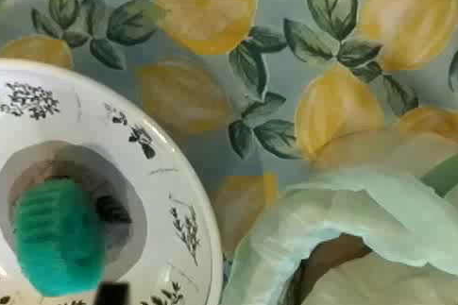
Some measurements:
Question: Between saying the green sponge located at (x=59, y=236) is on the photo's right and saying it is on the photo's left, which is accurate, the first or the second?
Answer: The second

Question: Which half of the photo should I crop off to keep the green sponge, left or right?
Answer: Right

